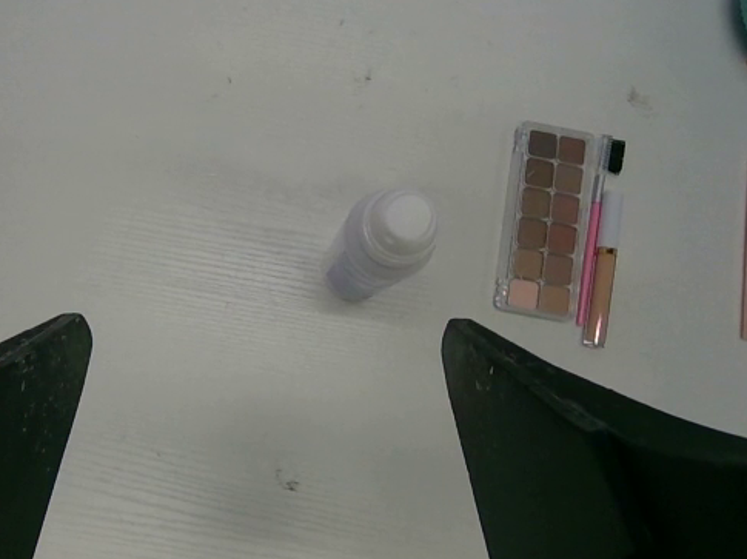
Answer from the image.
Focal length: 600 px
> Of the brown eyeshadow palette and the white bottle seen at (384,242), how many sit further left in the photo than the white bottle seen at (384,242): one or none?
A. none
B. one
A.
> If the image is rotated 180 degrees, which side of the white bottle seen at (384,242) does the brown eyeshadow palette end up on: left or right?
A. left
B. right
A.
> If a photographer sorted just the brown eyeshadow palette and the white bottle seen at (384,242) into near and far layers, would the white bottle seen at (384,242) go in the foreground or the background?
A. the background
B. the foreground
B.
